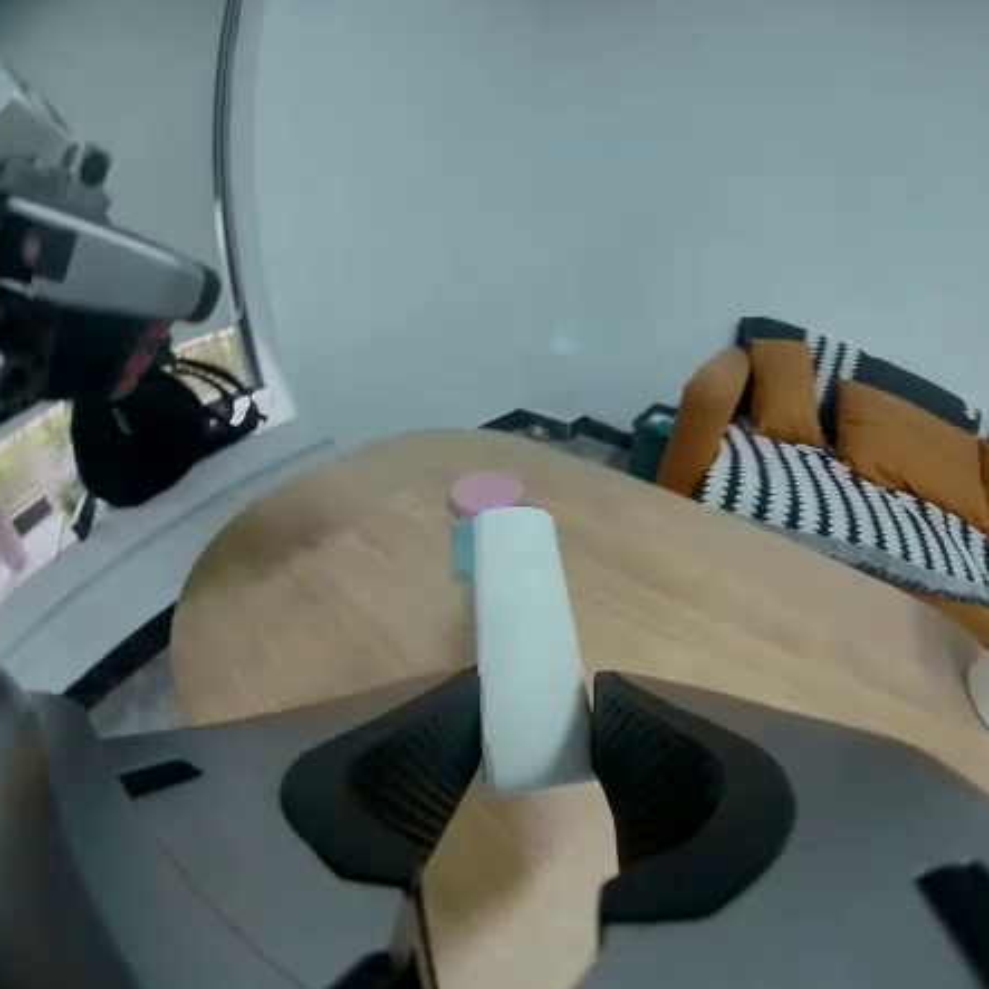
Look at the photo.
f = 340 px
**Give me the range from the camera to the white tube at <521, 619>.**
Approx. 11.1 cm

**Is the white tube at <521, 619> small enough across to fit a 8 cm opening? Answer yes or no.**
Yes

